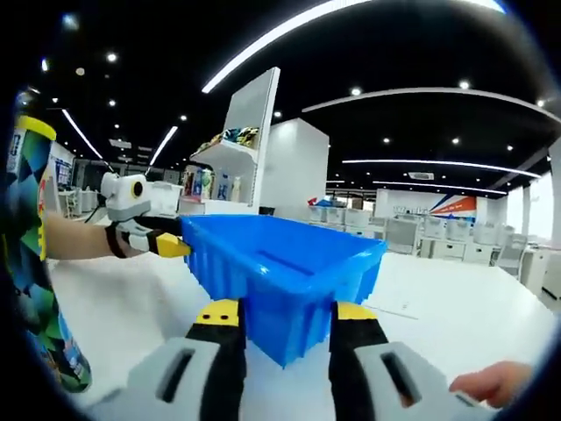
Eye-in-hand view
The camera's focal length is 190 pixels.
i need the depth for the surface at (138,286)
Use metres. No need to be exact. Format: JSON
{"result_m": 0.2}
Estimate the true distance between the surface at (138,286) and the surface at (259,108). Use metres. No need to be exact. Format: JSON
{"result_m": 1.4}
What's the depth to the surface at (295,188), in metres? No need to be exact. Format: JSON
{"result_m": 3.1}
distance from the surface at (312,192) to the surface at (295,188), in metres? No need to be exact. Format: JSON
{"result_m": 0.5}
